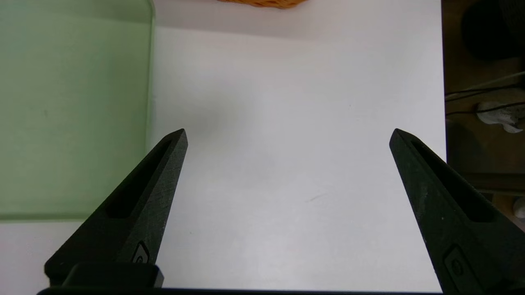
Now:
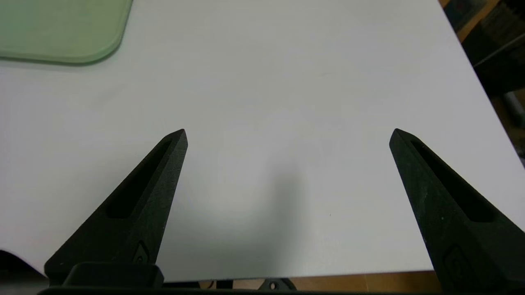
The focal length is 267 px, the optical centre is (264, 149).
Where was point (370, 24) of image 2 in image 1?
[362, 133]
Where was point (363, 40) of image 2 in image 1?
[351, 155]
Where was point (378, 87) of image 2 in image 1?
[353, 206]
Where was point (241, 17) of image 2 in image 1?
[245, 141]
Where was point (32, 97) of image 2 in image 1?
hidden
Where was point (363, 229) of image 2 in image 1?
out of view
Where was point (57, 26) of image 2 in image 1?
[94, 177]
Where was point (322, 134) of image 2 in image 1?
[301, 257]
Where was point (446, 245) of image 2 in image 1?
on the gripper
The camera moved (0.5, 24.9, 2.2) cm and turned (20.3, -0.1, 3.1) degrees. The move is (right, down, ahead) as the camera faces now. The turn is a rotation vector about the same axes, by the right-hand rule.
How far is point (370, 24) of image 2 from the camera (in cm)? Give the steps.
Same point in image 1: (362, 133)
Lens distortion: small
Corrected for the turn = (362, 133) rotated by (-20.3, 0.1, -3.1) degrees = (368, 224)
Shift in y = 224 - 24 = 200 px
Pixels from centre = 224 - 149 = 75 px
Depth = (focal length * move down - pixels from centre * move ahead) / shift = (267 * 24.9 - 75 * 2.2) / 200 = (6648.3 - 165) / 200 = 6483.3 / 200 = 32.4 cm
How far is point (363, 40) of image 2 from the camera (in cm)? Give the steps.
Same point in image 1: (351, 155)
Lens distortion: small
Corrected for the turn = (351, 155) rotated by (-20.3, 0.1, -3.1) degrees = (361, 249)
Shift in y = 249 - 40 = 209 px
Pixels from centre = 249 - 149 = 100 px
Depth = (focal length * move down - pixels from centre * move ahead) / shift = (267 * 24.9 - 100 * 2.2) / 209 = (6648.3 - 220) / 209 = 6428.3 / 209 = 30.8 cm
